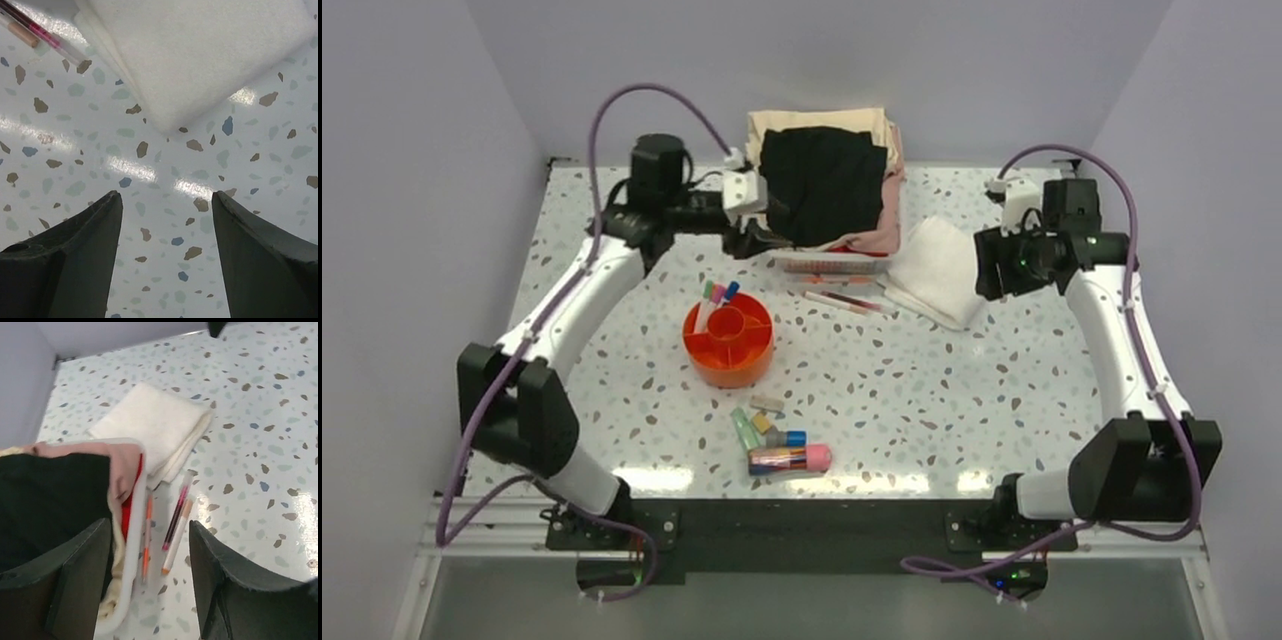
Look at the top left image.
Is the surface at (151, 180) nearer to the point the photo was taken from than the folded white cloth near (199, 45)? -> No
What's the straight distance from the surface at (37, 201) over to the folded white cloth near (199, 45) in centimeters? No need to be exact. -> 26 centimeters
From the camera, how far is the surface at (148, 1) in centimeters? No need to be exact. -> 27 centimeters
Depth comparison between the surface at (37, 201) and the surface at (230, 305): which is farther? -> The surface at (37, 201)
